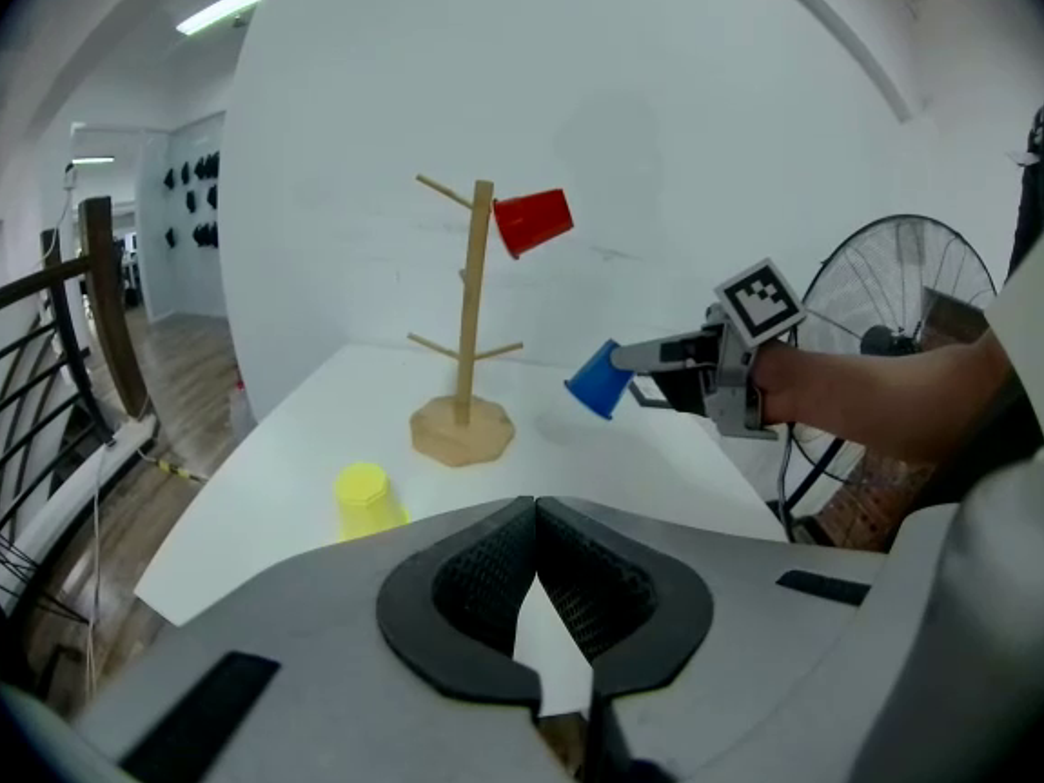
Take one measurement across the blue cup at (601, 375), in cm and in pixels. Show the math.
True span ≈ 5.3 cm
Edges: (588, 362), (621, 395)
Span in the image = √((621 - 588)² + (395 - 362)²) = 47 px
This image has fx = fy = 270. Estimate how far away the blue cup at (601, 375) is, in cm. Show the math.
Depth = focal length · true span / span in the image = 270 · 5.3 / 47 = 30.4 cm
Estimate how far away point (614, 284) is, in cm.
59.8
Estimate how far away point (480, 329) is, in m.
0.62
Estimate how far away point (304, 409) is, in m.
0.37
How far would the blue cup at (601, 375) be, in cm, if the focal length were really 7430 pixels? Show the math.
Depth = focal length · true span / span in the image = 7430 · 5.3 / 47 = 837.9 cm
